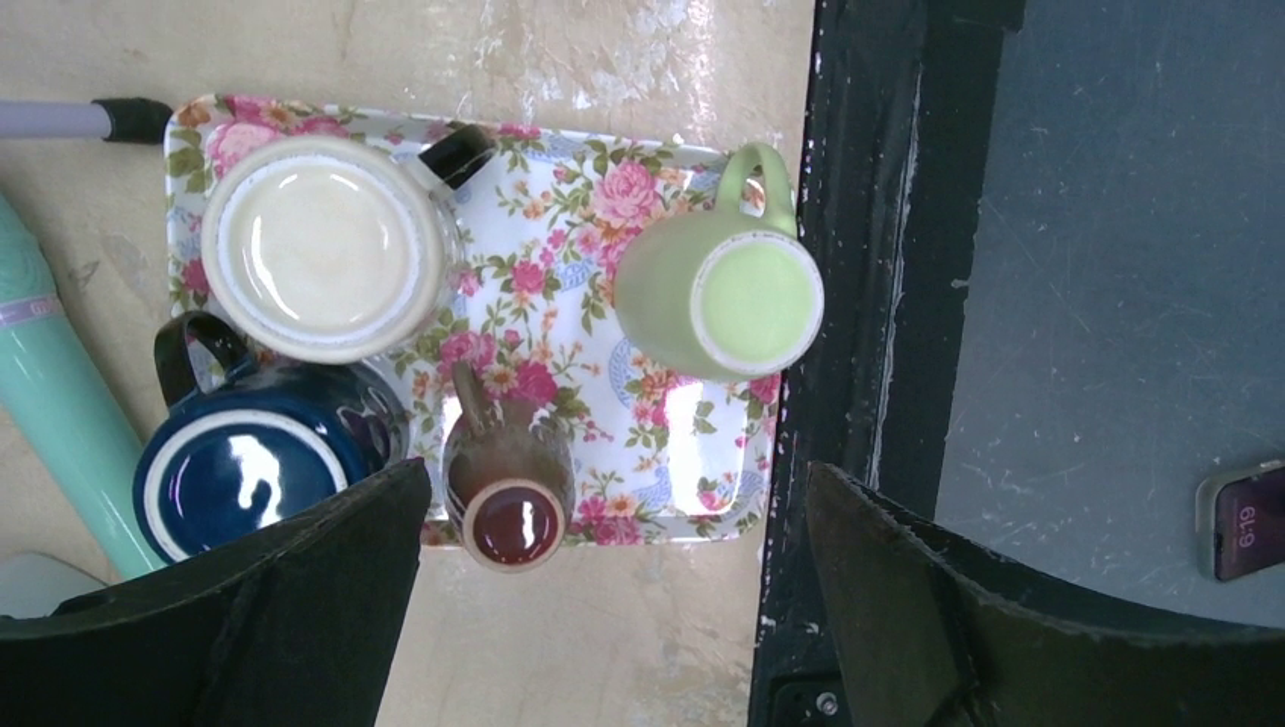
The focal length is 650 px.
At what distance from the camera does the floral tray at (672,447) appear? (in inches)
14.4 inches
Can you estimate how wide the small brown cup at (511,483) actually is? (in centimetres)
5.6 centimetres
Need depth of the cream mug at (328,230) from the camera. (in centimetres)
23.3 centimetres
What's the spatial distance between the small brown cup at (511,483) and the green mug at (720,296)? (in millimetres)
111 millimetres
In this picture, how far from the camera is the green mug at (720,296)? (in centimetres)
25.1 centimetres
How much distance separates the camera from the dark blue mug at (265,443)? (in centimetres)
23.8 centimetres
